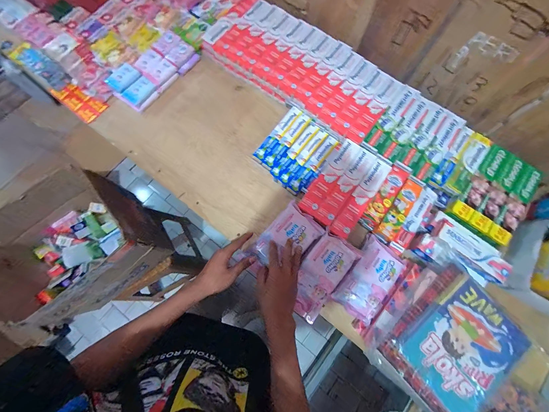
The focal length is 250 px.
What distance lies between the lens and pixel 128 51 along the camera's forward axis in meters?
0.701

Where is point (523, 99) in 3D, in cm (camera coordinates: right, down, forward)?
(57.3, -24.5, 57.1)

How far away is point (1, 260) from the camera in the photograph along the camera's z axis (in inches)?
29.39

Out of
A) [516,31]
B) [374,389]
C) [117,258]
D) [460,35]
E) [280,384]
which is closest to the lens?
[280,384]

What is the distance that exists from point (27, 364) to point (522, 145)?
1.085 meters

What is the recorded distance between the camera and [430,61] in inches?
24.84

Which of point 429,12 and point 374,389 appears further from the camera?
point 374,389

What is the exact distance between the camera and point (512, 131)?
2.092 feet

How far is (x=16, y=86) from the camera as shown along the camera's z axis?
1.544 m

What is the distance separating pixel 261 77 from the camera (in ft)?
2.281

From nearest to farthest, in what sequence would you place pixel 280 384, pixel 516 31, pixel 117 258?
pixel 280 384
pixel 516 31
pixel 117 258

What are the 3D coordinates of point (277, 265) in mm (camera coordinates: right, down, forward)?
(5, 121, 502)

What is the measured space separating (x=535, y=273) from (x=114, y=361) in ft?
2.843

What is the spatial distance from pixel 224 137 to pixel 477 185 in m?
0.672

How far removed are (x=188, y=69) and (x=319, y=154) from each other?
0.471m

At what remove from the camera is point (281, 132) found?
0.687 metres

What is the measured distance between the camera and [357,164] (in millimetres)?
624

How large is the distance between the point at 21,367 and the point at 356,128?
74.2 centimetres

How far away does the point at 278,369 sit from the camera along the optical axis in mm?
424

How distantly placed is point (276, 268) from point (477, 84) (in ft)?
2.114

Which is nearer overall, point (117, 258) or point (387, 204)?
point (387, 204)

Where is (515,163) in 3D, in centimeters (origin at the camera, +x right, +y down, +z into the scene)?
(60.3, -10.7, 62.1)

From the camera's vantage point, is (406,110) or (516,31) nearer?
(516,31)
